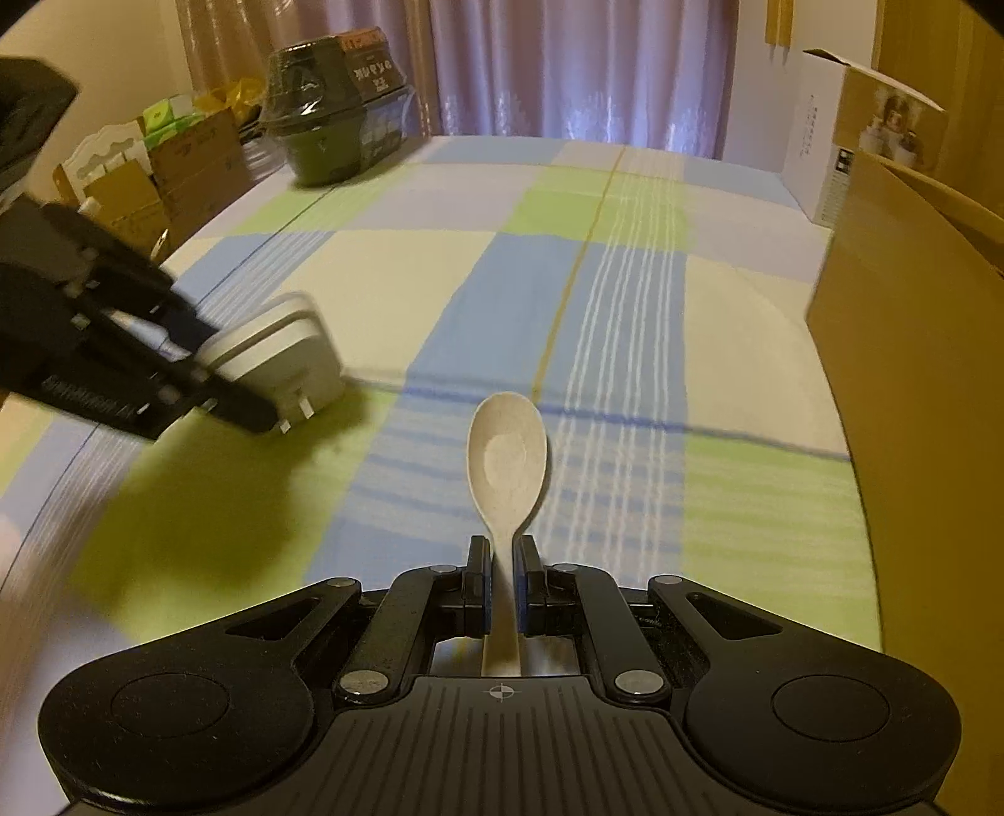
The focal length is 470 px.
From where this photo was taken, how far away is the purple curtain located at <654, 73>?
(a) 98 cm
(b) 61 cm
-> (a)
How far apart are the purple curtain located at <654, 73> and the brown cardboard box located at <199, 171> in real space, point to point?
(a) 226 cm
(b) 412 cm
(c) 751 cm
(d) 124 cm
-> (d)
